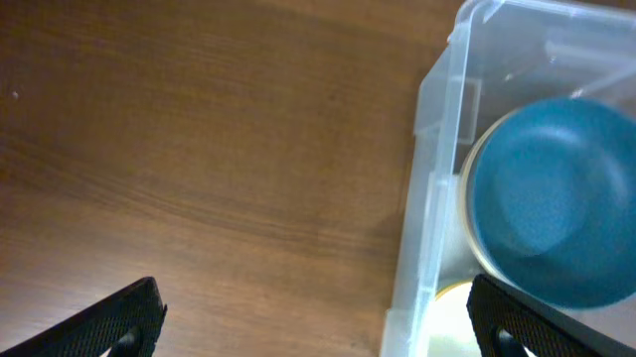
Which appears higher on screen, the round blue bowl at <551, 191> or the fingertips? In the photo, the round blue bowl at <551, 191> appears higher than the fingertips.
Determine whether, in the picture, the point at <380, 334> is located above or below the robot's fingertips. The point at <380, 334> appears below the robot's fingertips in the picture.
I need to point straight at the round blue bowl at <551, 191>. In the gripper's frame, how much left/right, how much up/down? Move the gripper 25.8 centimetres right and 9.7 centimetres down.
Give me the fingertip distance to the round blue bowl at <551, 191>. The gap is 36.8 centimetres.
